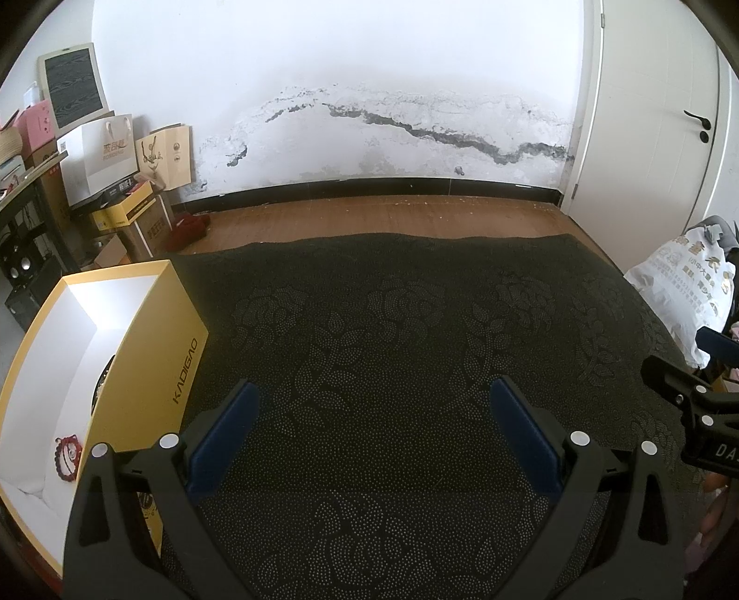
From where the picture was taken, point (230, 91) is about 101.6 cm away.
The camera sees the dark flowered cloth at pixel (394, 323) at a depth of 30.8 cm.
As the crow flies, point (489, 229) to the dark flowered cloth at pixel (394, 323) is 119.3 cm.
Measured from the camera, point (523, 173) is 143.6 cm away.
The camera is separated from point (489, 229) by 129.4 cm.
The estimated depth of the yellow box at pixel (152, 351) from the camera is 18.5 cm.
